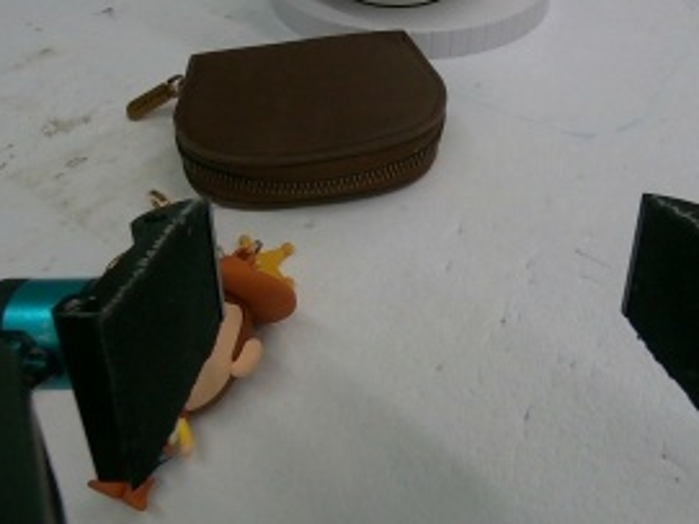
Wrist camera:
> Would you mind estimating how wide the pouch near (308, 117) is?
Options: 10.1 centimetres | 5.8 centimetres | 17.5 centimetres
10.1 centimetres
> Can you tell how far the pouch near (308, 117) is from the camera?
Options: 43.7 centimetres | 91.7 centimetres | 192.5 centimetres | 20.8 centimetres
20.8 centimetres
